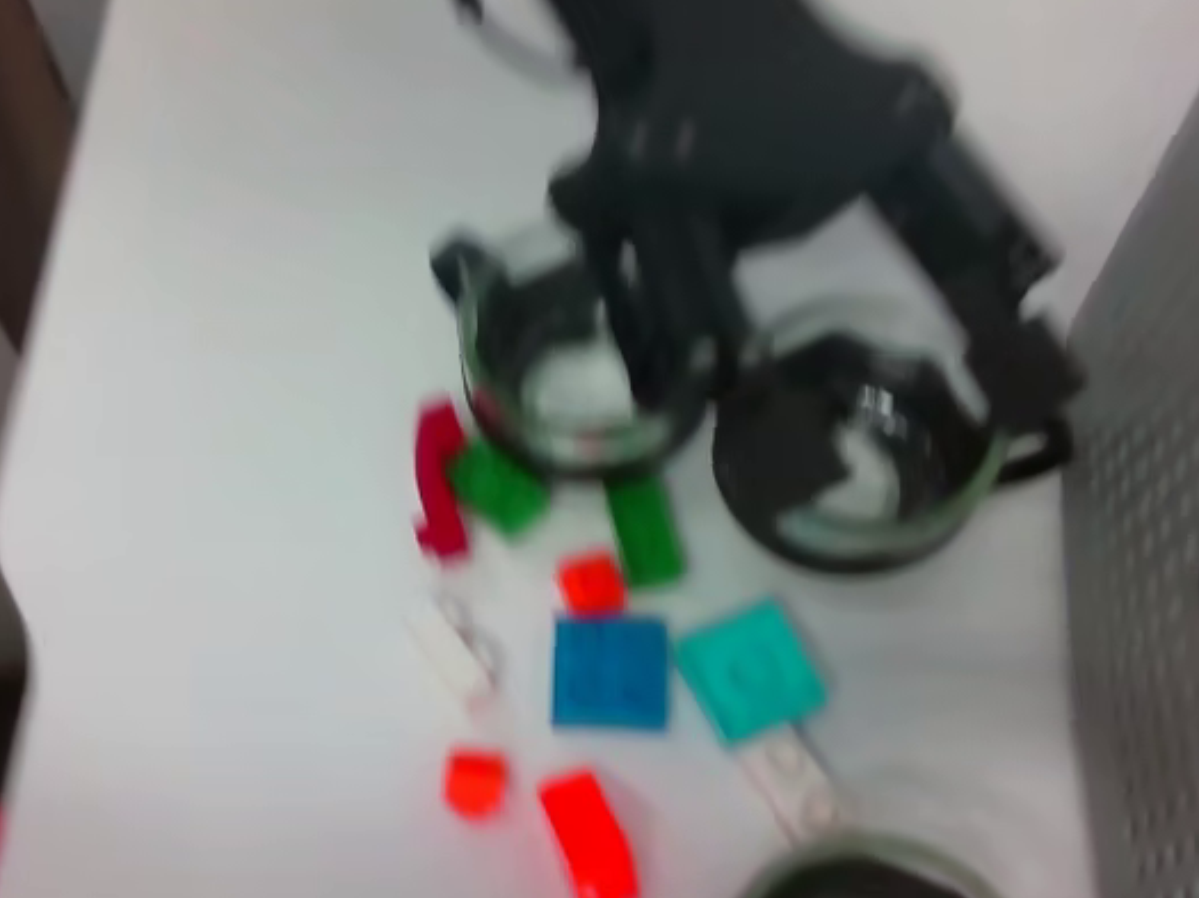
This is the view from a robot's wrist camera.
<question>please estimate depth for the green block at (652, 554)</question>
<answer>That's 39.5 cm.</answer>
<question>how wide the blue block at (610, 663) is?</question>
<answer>3.1 cm wide.</answer>
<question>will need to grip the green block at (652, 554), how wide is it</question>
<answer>That'd be about 1.6 cm.</answer>
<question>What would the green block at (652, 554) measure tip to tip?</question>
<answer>Roughly 3.2 cm.</answer>
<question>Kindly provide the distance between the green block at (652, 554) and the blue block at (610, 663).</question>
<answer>3.5 cm or so.</answer>
